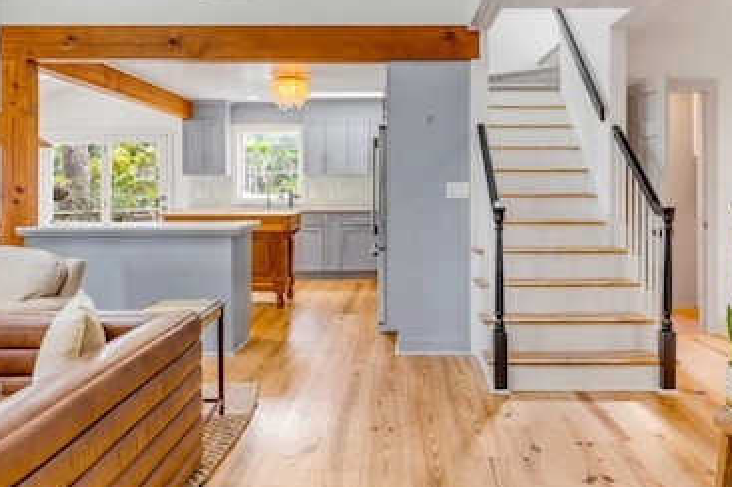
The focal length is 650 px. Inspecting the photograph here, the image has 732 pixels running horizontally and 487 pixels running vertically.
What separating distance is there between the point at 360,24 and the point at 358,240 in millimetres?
3846

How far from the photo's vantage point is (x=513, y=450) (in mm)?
3040

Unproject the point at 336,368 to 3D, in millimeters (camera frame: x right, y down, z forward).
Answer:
(-189, 808, 4372)

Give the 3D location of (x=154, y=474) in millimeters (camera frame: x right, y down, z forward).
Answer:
(-715, 776, 2318)

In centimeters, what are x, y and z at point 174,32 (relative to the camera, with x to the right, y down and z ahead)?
(-137, -151, 461)

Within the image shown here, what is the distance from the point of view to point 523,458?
2.96m

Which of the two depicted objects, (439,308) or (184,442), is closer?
(184,442)

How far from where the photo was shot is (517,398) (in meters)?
3.73

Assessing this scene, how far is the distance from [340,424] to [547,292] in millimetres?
1617

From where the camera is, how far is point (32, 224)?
15.7 feet

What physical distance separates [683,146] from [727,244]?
57.0 inches

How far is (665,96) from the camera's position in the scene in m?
4.75

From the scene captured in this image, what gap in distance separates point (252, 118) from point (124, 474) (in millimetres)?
7077

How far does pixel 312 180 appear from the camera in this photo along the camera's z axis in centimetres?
874

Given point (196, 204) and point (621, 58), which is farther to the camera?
point (196, 204)

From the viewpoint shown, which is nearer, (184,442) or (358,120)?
(184,442)

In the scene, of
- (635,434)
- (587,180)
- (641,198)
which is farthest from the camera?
(587,180)

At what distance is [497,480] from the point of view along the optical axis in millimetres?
2748

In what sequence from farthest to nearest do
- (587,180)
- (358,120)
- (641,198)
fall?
1. (358,120)
2. (587,180)
3. (641,198)

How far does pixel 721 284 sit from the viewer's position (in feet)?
16.4

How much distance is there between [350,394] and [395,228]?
1.35 metres

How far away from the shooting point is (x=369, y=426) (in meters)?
3.36

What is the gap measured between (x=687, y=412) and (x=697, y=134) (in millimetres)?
2594
